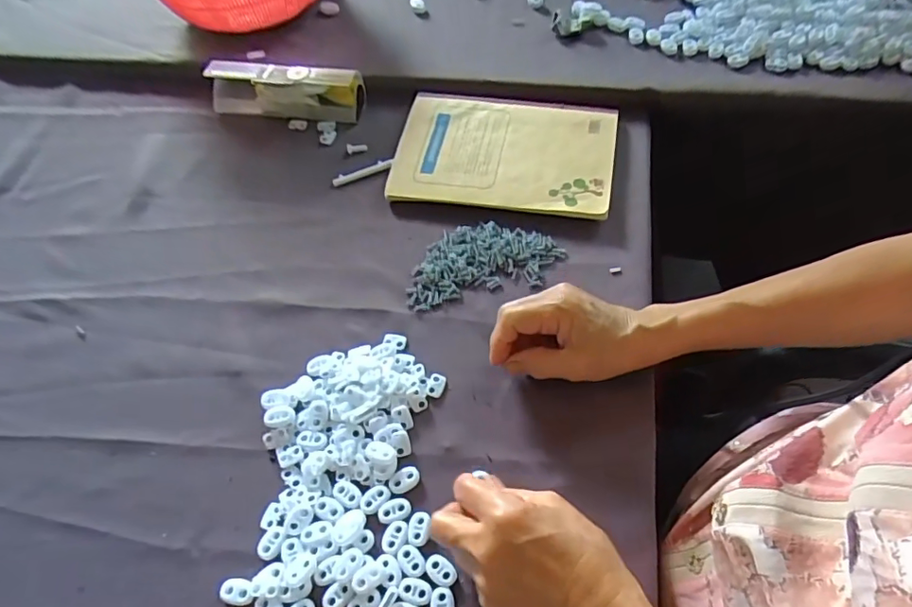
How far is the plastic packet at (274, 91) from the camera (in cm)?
53.9
